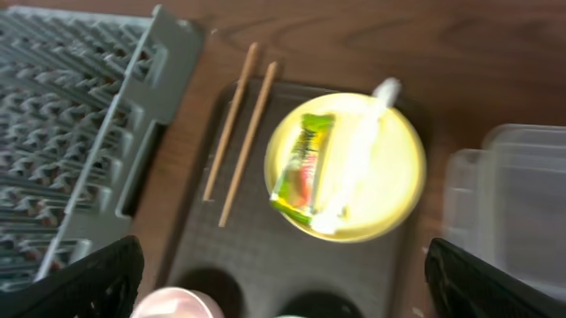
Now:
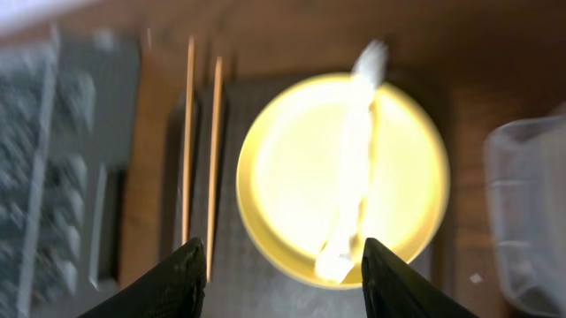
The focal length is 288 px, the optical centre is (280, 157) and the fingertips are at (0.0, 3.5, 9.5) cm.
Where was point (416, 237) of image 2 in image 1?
[394, 214]
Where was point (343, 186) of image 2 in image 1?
[346, 170]
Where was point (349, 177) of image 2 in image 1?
[353, 165]
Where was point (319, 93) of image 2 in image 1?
[345, 102]
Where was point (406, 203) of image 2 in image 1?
[390, 191]
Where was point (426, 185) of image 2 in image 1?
[407, 182]
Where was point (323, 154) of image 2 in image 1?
[337, 146]
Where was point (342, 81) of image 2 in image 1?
[363, 99]
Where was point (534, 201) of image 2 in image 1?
[473, 204]
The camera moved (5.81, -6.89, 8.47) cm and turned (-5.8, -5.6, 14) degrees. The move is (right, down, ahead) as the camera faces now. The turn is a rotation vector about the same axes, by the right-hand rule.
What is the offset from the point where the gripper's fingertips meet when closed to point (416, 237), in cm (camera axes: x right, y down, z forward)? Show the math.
Match in image 1: (394, 214)
Lens distortion: small
Without the rotation = (394, 214) rotated by (5.8, 5.6, -14) degrees = (434, 153)
Parallax in y = 153 - 237 = -84 px
Pixels from centre = 153 - 157 = -4 px
Depth = (focal length × move down - pixels from centre × move ahead) / parallax = (288 × (-6.89) - (-4) × 8.47) / (-84) = (-1984.32 - (-33.88)) / (-84) = -1950.44 / (-84) = 23.2 cm
Right of the camera ≈ 11.1 cm
Down from the camera ≈ 6.5 cm
Offset = (right, down, depth) - fingertips = (11.1, 6.5, 23.2) - (0.0, 3.5, 9.5) = (11.1, 3.0, 13.7) cm
Between the fingers? no
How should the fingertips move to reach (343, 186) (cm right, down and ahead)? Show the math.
Match in image 1: (346, 170)
Lens distortion: small
Without the rotation = (346, 170) rotated by (5.8, 5.6, -14) degrees = (374, 121)
Parallax in y = 121 - 186 = -65 px
Pixels from centre = 121 - 157 = -36 px
Depth = (focal length × move down - pixels from centre × move ahead) / parallax = (288 × (-6.89) - (-36) × 8.47) / (-65) = (-1984.32 - (-304.92)) / (-65) = -1679.4 / (-65) = 25.8 cm
Right of the camera = (x - centre x) × depth / focal length = (343 - 280) × 25.8 / 288 = 5.6 cm
Down from the camera = (y - centre y) × depth / focal length = (186 - 157) × 25.8 / 288 = 2.6 cm
Offset = (right, down, depth) - fingertips = (5.6, 2.6, 25.8) - (0.0, 3.5, 9.5) = (5.6, -0.9, 16.3) cm
Between the fingers? no
